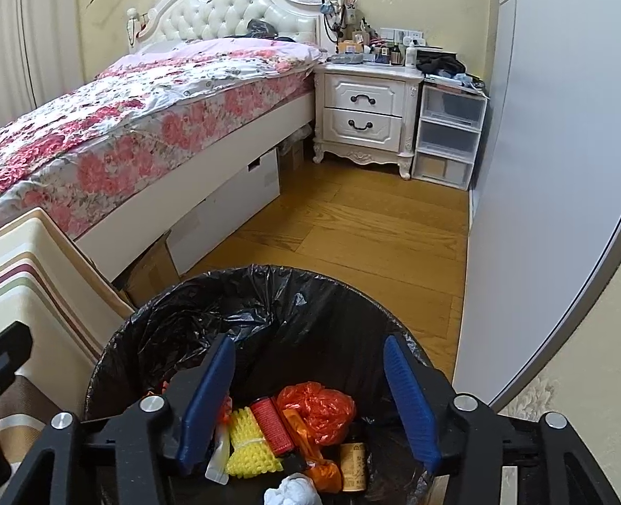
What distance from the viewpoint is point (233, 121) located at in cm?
104.5

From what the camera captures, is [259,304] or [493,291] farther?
[493,291]

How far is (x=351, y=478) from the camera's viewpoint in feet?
0.776

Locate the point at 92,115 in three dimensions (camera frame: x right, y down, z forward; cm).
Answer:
(-56.3, -35.7, 64.2)

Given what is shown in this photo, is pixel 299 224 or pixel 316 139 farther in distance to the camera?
pixel 316 139

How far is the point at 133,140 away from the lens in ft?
2.285

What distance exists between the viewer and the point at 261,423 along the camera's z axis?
24.1cm

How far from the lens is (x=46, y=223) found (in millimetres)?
285

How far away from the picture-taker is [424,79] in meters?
1.289

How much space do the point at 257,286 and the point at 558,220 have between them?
40.6 centimetres

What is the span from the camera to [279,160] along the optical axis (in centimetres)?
148.9

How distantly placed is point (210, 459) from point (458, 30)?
2.037 metres

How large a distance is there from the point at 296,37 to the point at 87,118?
1501 mm

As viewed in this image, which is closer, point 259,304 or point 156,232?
point 259,304

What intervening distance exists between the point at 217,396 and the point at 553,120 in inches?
24.02

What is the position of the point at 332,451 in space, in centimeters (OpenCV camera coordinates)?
(2.0, 18.1, 25.6)

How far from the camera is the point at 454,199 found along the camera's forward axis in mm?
1484
